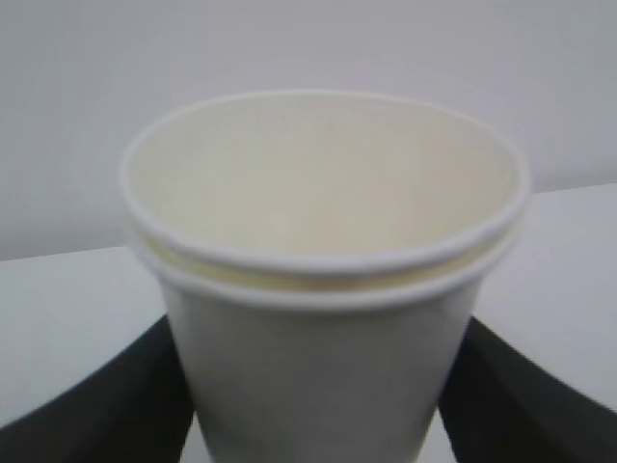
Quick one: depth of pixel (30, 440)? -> Roughly 6.4 cm
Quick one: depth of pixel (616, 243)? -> Roughly 28.3 cm
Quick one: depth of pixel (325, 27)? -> Roughly 27.4 cm
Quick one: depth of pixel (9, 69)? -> Roughly 24.2 cm
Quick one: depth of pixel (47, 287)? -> Roughly 23.2 cm
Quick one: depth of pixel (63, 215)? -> Roughly 28.2 cm
